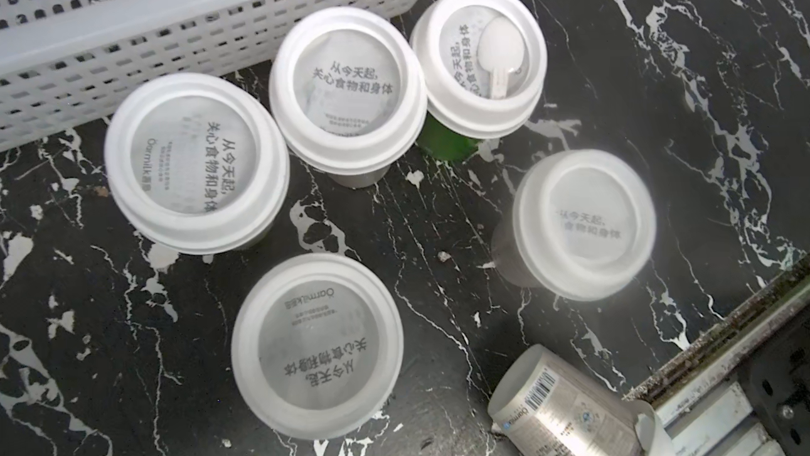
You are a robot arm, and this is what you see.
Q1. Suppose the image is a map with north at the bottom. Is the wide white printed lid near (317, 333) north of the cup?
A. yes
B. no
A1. A

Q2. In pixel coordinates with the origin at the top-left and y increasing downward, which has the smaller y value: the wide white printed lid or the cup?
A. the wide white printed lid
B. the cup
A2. B

